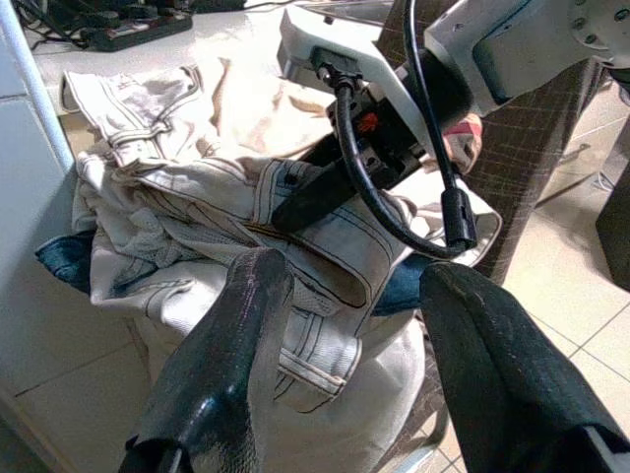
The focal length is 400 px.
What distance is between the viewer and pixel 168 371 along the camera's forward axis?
0.209ft

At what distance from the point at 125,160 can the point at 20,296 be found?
180 millimetres

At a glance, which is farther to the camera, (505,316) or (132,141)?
(132,141)

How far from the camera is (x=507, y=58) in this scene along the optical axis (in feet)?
0.638

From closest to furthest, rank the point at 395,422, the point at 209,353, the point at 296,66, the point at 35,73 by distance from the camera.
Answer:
the point at 209,353
the point at 296,66
the point at 35,73
the point at 395,422

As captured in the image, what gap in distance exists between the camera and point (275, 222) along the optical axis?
0.749ft

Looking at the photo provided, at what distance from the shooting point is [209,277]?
9.73 inches

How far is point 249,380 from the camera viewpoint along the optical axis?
0.063m

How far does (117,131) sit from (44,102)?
4.7cm

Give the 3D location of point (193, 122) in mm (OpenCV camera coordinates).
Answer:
(-97, -87, 309)

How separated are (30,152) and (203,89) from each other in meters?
0.138

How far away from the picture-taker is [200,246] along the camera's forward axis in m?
0.251

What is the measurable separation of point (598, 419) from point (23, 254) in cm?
38.0

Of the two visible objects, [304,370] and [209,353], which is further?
[304,370]

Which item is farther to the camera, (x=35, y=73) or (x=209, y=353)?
(x=35, y=73)

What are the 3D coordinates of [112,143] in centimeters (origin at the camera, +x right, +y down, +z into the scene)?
(-14.3, -6.4, 27.6)

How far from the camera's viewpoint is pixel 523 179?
21.15 inches

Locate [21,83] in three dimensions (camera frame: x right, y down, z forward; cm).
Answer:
(-19.4, -10.0, 26.0)

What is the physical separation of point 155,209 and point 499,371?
0.245 metres

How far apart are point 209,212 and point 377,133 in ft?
0.374

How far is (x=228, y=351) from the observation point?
0.063 meters

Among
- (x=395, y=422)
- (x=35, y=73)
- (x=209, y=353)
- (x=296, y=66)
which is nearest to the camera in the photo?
(x=209, y=353)

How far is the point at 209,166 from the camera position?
0.812 feet
